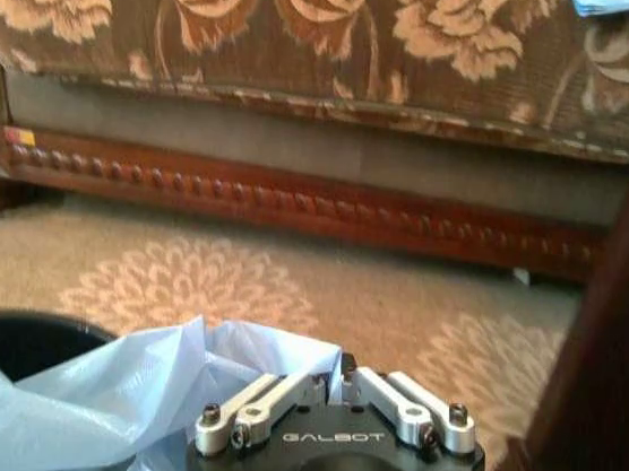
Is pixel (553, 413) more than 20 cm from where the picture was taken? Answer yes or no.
Yes

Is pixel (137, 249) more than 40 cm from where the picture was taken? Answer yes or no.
Yes

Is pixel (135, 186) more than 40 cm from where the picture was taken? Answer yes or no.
Yes

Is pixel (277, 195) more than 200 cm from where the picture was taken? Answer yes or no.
No

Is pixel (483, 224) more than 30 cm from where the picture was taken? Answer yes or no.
Yes

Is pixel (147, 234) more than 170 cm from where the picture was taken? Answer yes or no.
No

